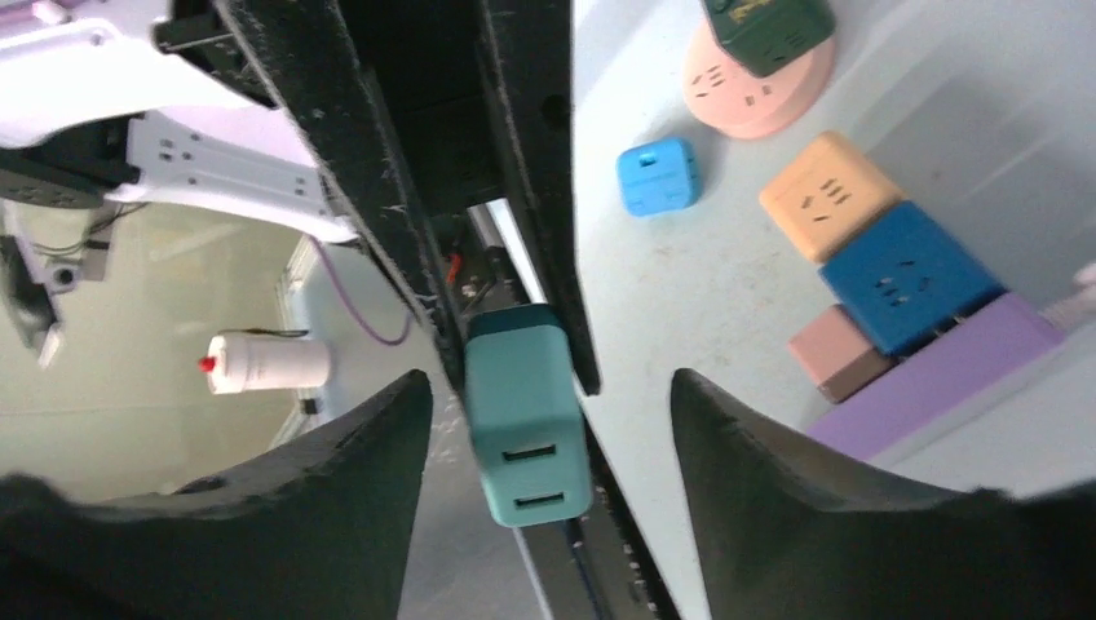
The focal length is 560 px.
[request] so where's the teal plug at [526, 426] relative to the camera? x, y, z please, in centimeters, axes x right, y down, z forward.
[reply] -0.6, 2.6, 12.4
[request] Camera-frame coordinates of the purple power strip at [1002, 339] (x right, y down, z forward), in centimeters?
[reply] 21.1, 1.3, 25.8
